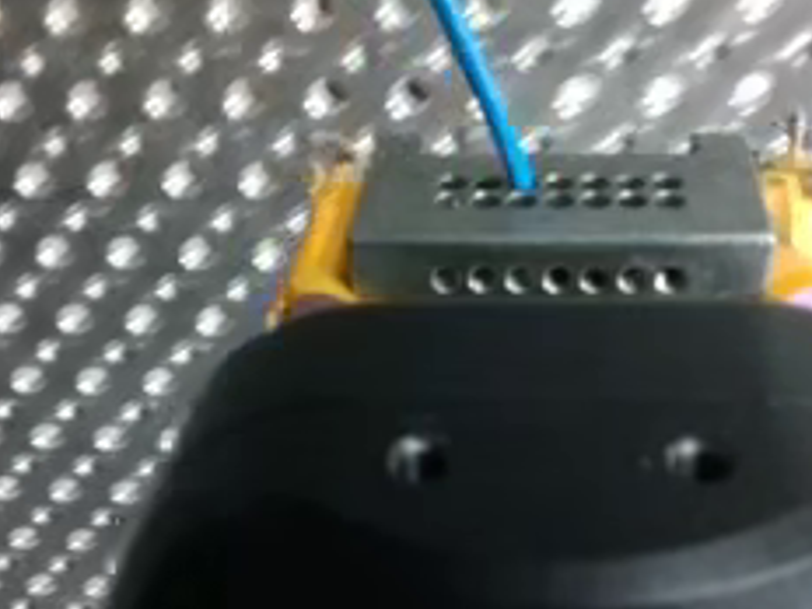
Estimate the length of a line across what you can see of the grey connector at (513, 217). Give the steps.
True size ≈ 4.7 cm
Opposite edges: (358, 217), (768, 217)
Apparent size = 768 - 358 = 410 px
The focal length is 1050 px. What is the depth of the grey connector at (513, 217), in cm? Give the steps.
Distance = focal length * true size / apparent size = 1050 * 4.7 / 410 = 12.0 cm
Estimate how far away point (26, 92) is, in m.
0.261
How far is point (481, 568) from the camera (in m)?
0.069
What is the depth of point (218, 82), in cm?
25.4
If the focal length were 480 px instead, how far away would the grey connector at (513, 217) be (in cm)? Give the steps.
Distance = focal length * true size / apparent size = 480 * 4.7 / 410 = 5.5 cm
